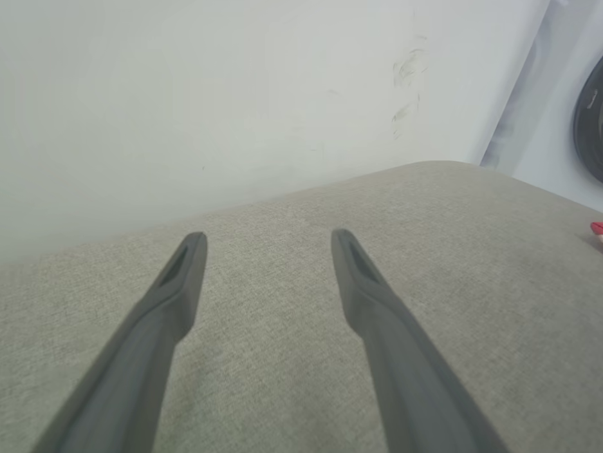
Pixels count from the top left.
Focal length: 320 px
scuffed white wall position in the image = (130, 92)
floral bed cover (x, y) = not visible
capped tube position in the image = no capped tube in this image
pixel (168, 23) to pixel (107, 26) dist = 0.065 m
